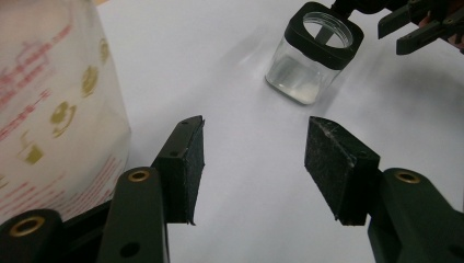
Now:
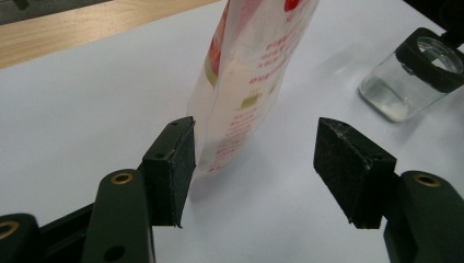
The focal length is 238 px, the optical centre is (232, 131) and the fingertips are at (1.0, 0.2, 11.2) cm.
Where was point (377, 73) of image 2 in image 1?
[276, 59]
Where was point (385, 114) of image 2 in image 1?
[295, 98]
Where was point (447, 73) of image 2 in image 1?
[334, 51]
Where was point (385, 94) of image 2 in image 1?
[296, 76]
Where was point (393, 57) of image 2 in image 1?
[285, 41]
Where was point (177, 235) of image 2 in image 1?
out of view
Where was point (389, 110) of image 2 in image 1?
[297, 93]
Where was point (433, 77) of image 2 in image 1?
[323, 56]
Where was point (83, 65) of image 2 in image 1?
out of view
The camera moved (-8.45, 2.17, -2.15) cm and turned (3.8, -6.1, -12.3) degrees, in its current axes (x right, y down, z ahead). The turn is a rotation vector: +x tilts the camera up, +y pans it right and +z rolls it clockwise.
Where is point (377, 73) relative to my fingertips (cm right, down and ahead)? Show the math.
Same point in image 1: (276, 59)
Lens distortion: small
Corrected for the turn = (276, 59) rotated by (-3.8, 6.1, 12.3) degrees = (315, 88)
Shift in x = 315 - 377 = -62 px
Pixels from centre = 315 - 232 = 83 px
Depth = (focal length * move right - pixels from centre * move ahead) / shift = (238 * (-8.45) - 83 * (-2.15)) / (-62) = (-2011.1 - (-178.45)) / (-62) = -1832.65 / (-62) = 29.6 cm
Right of the camera = (x - centre x) * depth / focal length = (377 - 232) * 29.6 / 238 = 18.0 cm
Down from the camera = (y - centre y) * depth / focal length = (73 - 131) * 29.6 / 238 = -7.2 cm
Offset = (right, down, depth) - fingertips = (18.0, -7.2, 29.6) - (1.0, 0.2, 11.2) = (17.0, -7.4, 18.4) cm
Would closing now pinch that exact spot? no
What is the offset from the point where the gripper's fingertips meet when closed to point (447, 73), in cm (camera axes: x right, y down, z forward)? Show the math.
Same point in image 1: (334, 51)
Lens distortion: small
Corrected for the turn = (334, 51) rotated by (-3.8, 6.1, 12.3) degrees = (377, 91)
Shift in x = 377 - 447 = -70 px
Pixels from centre = 377 - 232 = 145 px
Depth = (focal length * move right - pixels from centre * move ahead) / shift = (238 * (-8.45) - 145 * (-2.15)) / (-70) = (-2011.1 - (-311.75)) / (-70) = -1699.35 / (-70) = 24.3 cm
Right of the camera = (x - centre x) * depth / focal length = (447 - 232) * 24.3 / 238 = 22.0 cm
Down from the camera = (y - centre y) * depth / focal length = (73 - 131) * 24.3 / 238 = -5.9 cm
Offset = (right, down, depth) - fingertips = (22.0, -5.9, 24.3) - (1.0, 0.2, 11.2) = (21.0, -6.1, 13.1) cm
Would closing now pinch that exact spot? no
